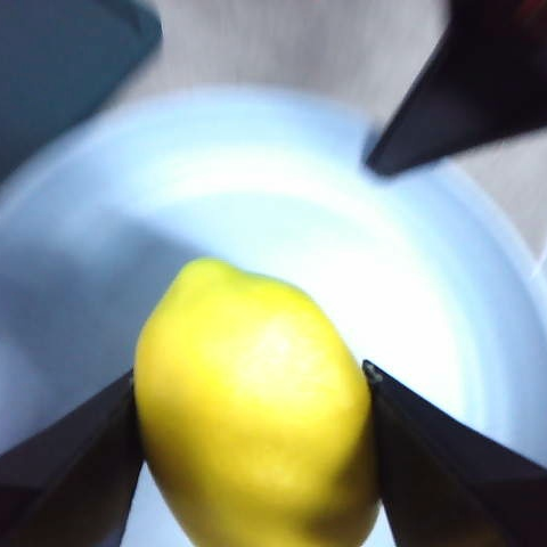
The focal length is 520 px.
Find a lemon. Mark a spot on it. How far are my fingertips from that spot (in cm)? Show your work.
Where the fingertips would meet: at (259, 398), depth ≈ 12.3 cm
Lemon: at (253, 398), depth ≈ 9.7 cm
Ahead = object depth - fingertip depth = 9.7 - 12.3 = -2.6 cm
Right of the fingertips ≈ -0.1 cm
Down from the fingertips ≈ -0.6 cm
Distance = √(ahead² + right² + down²) = √((-2.6)² + (-0.1)² + (-0.6)²) = 2.7 cm
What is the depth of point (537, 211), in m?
0.312
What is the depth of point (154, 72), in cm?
30.6
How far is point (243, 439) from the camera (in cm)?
9.7
